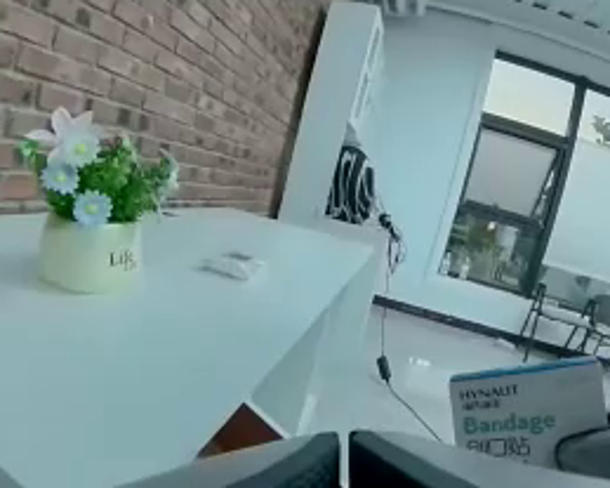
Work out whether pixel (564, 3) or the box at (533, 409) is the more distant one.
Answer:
pixel (564, 3)
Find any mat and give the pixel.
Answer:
not visible
